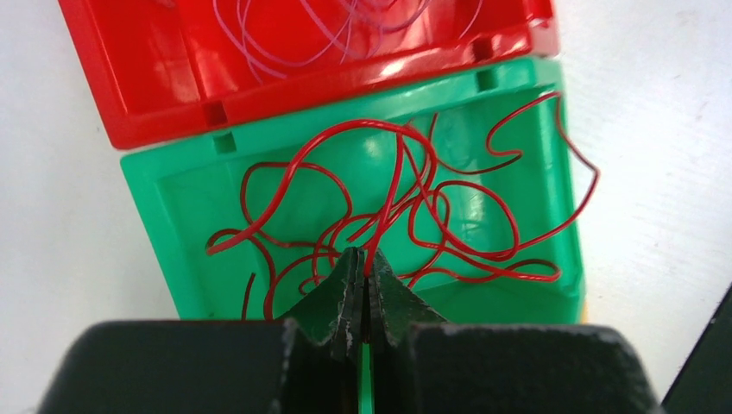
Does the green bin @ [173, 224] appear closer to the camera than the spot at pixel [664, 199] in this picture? yes
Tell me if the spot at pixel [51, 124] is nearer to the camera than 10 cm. no
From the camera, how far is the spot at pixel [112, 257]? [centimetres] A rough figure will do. 21
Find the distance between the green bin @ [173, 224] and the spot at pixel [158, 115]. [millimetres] 36
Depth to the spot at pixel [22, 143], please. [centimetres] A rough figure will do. 19
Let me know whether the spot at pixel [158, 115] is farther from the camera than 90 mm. yes
